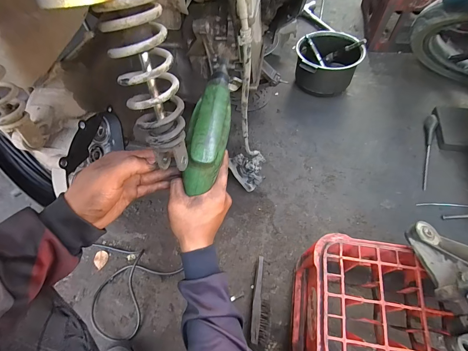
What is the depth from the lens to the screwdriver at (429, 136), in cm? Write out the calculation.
Edge pixels: (435, 115), (422, 190)
Actual size across the line of sight ~ 25.7 cm
Size in pixels = sqrt((435 - 422)**2 + (190 - 115)**2) = 76 px
Focal length ~ 260 px
Depth = focal length * actual size / size in pixels = 260 * 25.7 / 76 = 87.9 cm
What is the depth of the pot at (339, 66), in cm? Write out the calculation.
Edge pixels: (295, 50), (366, 50)
Actual size across the line of sight ~ 27.4 cm
Size in pixels = 366 - 295 = 71 px
Depth = focal length * actual size / size in pixels = 260 * 27.4 / 71 = 100.3 cm
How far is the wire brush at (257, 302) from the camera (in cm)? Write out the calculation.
Edge pixels: (263, 256), (258, 347)
Actual size across the line of sight ~ 23.0 cm
Size in pixels = sqrt((263 - 258)**2 + (347 - 256)**2) = 91 px
Depth = focal length * actual size / size in pixels = 260 * 23.0 / 91 = 65.7 cm
